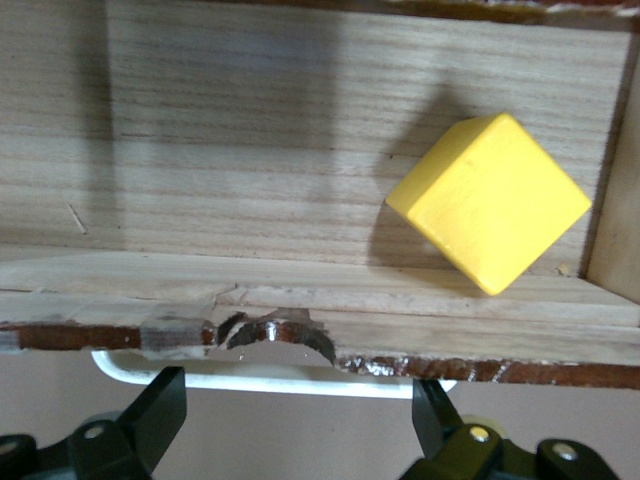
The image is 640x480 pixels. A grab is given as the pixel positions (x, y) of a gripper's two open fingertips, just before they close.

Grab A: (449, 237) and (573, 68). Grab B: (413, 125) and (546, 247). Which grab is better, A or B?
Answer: B

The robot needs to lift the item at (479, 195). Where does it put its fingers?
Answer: [[426, 268], [496, 110]]

